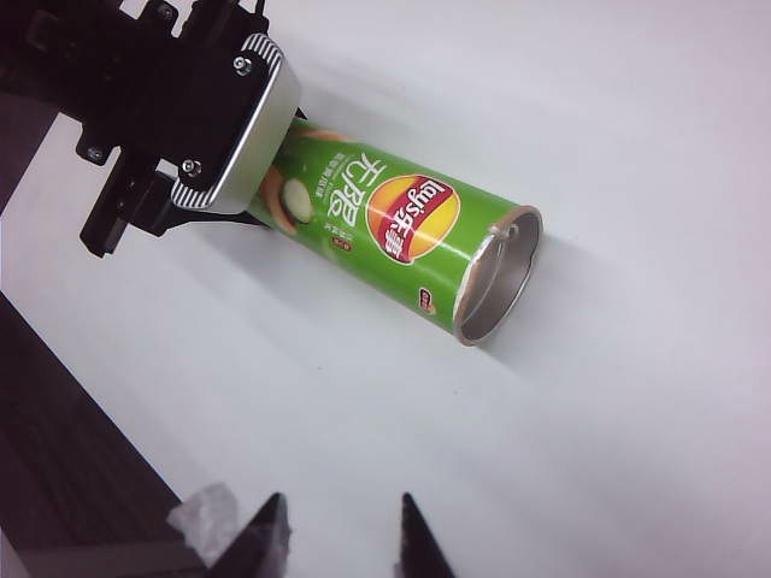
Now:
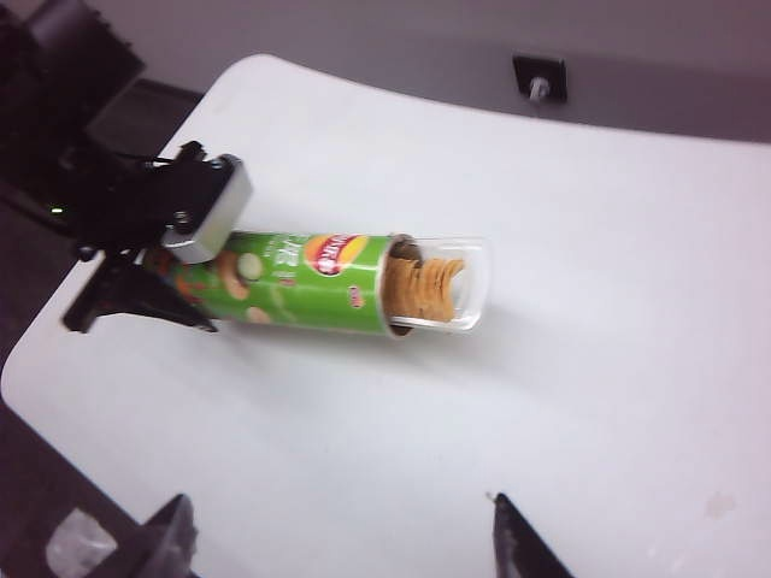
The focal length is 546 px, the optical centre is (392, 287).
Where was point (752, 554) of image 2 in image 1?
out of view
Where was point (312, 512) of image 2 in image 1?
[301, 439]
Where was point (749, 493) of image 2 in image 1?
out of view
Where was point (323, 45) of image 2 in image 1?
out of view
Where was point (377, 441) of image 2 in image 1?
[380, 361]
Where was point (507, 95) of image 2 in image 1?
out of view
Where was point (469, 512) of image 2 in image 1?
[488, 463]
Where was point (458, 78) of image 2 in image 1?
out of view
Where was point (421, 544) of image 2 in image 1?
[425, 494]
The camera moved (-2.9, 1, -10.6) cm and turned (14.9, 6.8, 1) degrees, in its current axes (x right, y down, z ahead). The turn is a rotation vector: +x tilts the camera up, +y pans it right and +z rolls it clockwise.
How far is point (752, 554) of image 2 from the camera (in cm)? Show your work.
In image 1: out of view, so can't triangulate
Depth ≈ 29.1 cm
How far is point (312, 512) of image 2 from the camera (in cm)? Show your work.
In image 1: (301, 439)
Lens distortion: small
Without the rotation = (301, 439) rotated by (-14.9, -6.8, -1) degrees = (221, 618)
Shift in y = 618 - 512 = 106 px
Pixels from centre = 618 - 287 = 331 px
Depth = (focal length × move down - pixels from centre × move ahead) / shift = (546 × 1 - 331 × (-10.6)) / 106 = (546 - (-3508.6)) / 106 = 4054.6 / 106 = 38.3 cm
